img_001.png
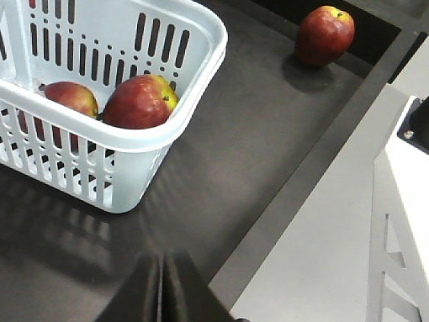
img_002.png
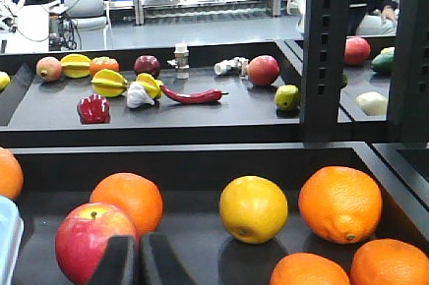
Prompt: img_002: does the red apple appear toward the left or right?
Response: Left.

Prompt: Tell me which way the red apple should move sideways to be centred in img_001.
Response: Left.

